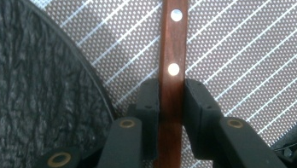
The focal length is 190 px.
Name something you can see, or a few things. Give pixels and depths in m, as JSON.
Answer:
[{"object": "brown riveted wooden handle", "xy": [172, 64], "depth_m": 0.085}]

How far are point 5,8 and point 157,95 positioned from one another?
0.07 m

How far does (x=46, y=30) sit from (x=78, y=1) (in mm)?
27

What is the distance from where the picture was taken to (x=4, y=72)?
8.8 centimetres

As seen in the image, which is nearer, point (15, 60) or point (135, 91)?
point (15, 60)

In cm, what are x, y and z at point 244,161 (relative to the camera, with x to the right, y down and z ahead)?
(2.6, 2.1, 4.9)

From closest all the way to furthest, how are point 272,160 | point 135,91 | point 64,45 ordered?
point 272,160 → point 64,45 → point 135,91

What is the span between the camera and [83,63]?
0.08 meters

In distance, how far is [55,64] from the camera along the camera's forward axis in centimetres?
8.4

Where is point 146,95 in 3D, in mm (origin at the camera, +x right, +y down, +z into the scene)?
(-1, 5, 78)

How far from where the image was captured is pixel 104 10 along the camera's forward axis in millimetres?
98

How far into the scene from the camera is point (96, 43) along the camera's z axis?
0.10 metres

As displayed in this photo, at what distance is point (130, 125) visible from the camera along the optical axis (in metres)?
0.07

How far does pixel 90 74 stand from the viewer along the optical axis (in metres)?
0.08

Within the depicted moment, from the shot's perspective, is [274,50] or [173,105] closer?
[173,105]

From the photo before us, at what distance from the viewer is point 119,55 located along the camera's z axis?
0.10 m

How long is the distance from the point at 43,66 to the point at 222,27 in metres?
0.10

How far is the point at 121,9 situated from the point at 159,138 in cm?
6.9
